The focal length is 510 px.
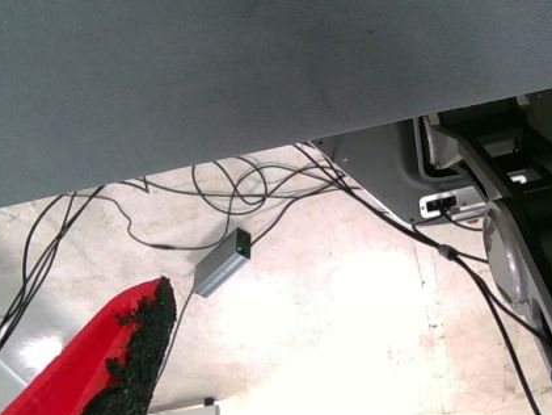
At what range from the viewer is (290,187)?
1.385 metres

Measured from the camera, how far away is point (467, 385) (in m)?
2.118

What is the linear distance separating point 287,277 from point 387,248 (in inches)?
12.81

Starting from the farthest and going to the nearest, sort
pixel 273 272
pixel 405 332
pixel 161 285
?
1. pixel 405 332
2. pixel 273 272
3. pixel 161 285

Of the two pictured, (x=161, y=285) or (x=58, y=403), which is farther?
(x=161, y=285)

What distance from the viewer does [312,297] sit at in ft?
5.559

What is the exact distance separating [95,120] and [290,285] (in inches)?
58.21

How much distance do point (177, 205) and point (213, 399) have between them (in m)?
1.029

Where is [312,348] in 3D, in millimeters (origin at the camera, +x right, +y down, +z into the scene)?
(138, 515, 1887)

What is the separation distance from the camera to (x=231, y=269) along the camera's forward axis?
1.439 meters

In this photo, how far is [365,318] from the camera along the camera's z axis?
1782 millimetres

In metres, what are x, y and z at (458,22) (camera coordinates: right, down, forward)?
(0.067, -0.068, 0.179)

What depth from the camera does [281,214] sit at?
1.446 meters

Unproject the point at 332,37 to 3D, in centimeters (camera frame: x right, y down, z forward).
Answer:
(2.1, -6.2, 18.3)

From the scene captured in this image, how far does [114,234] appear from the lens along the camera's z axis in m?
1.485

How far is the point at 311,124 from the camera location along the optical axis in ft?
0.677

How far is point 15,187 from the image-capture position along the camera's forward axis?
0.736ft

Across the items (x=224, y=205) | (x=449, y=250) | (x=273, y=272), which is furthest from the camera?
(x=273, y=272)

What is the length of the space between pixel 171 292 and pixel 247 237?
136.0 centimetres

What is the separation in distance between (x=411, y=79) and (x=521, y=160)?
2.107 feet

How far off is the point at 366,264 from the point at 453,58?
56.94 inches

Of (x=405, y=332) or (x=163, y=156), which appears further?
(x=405, y=332)

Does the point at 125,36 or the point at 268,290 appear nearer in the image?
the point at 125,36
